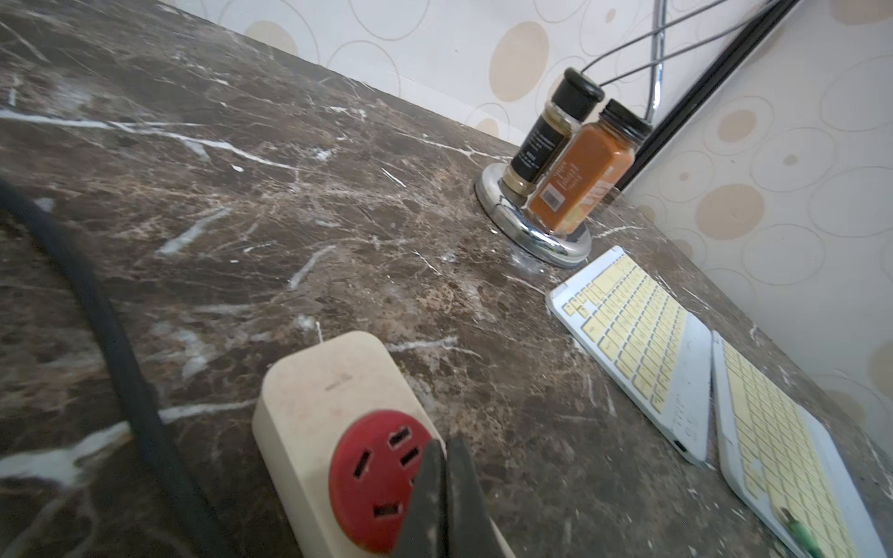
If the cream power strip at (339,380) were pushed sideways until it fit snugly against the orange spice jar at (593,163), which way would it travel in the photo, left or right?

right

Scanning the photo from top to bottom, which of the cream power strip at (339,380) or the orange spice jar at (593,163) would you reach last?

the cream power strip

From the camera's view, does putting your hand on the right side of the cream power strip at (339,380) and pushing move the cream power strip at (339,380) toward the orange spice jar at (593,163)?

no

